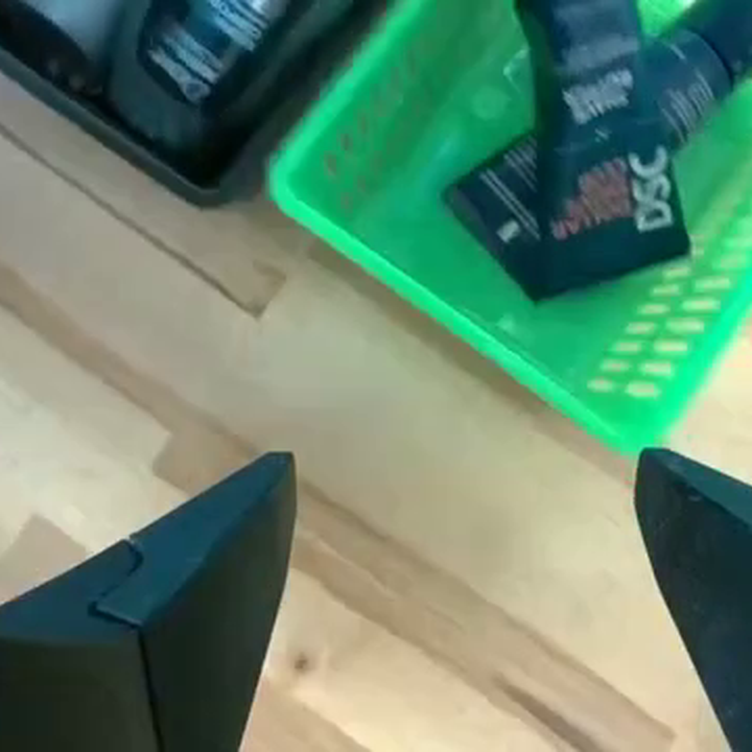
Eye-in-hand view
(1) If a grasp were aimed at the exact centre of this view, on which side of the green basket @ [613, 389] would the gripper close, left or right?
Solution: Left
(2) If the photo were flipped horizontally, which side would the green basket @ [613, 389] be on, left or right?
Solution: Left
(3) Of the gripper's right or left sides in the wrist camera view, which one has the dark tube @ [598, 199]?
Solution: Right
